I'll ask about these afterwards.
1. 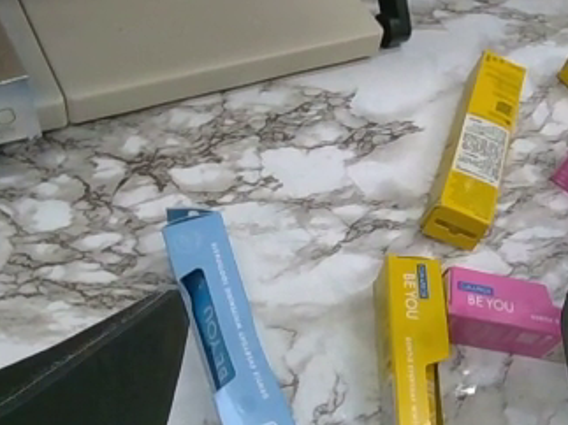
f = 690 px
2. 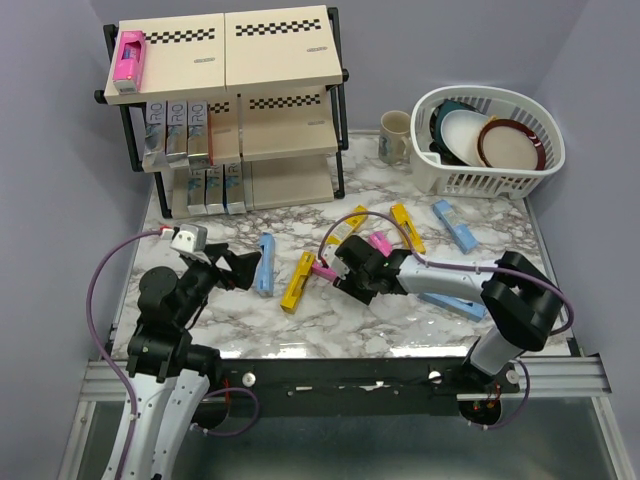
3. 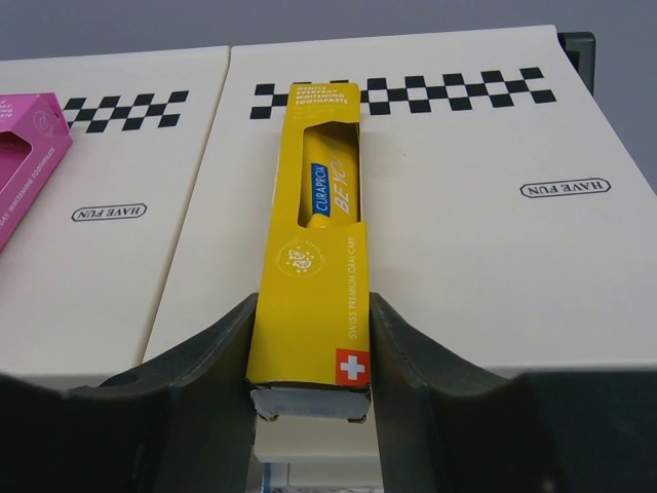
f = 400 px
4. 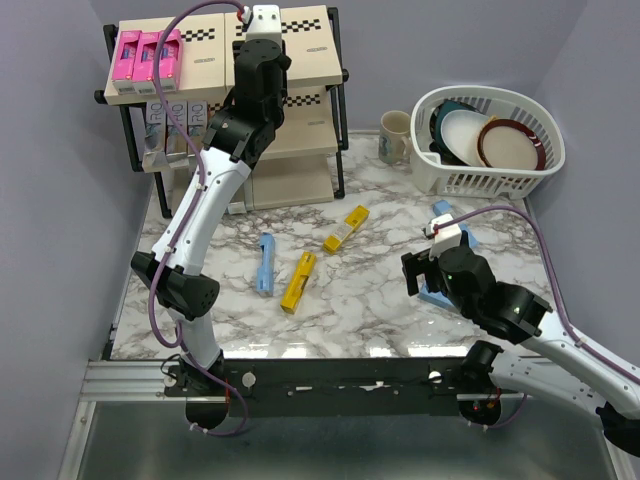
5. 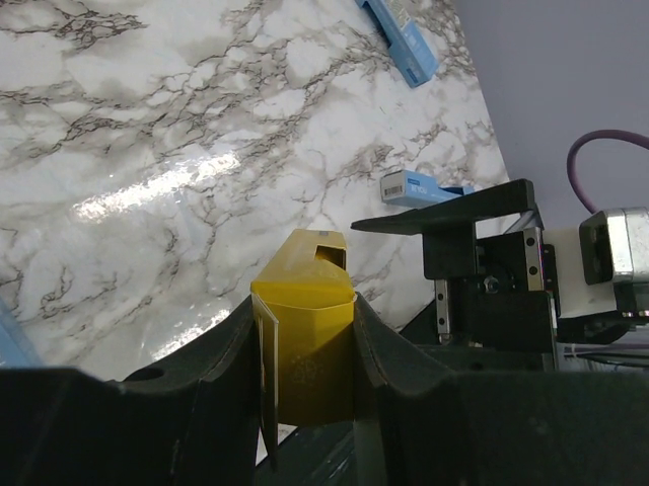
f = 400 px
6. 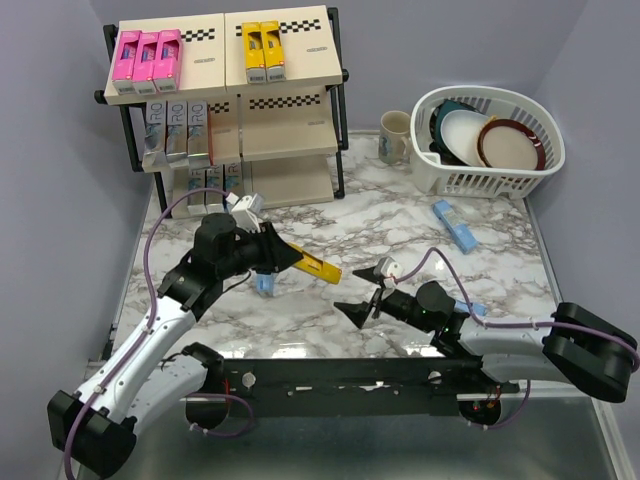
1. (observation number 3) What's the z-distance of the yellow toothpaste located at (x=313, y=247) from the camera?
Depth: 14.2 centimeters.
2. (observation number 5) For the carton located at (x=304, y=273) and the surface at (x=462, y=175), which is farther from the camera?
It's the surface at (x=462, y=175).
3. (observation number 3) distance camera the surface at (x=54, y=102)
I'd say 23.6 centimeters.
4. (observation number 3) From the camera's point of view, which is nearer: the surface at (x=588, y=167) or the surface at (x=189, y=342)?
The surface at (x=189, y=342).
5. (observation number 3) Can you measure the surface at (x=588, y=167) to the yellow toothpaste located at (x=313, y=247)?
I get 15.4 centimeters.
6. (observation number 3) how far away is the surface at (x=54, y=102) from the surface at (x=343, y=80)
It comes to 17.5 centimeters.
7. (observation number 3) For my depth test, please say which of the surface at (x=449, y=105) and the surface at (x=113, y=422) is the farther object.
It's the surface at (x=449, y=105).
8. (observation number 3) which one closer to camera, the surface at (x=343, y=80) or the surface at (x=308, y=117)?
The surface at (x=308, y=117) is closer.
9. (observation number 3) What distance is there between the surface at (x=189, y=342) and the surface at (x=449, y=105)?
20.9 centimeters or so.
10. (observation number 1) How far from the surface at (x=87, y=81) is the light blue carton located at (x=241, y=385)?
Close to 21.6 centimeters.
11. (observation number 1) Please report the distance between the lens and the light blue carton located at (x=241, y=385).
Approximately 33.9 centimeters.
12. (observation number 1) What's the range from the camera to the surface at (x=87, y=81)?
I'd estimate 44.2 centimeters.
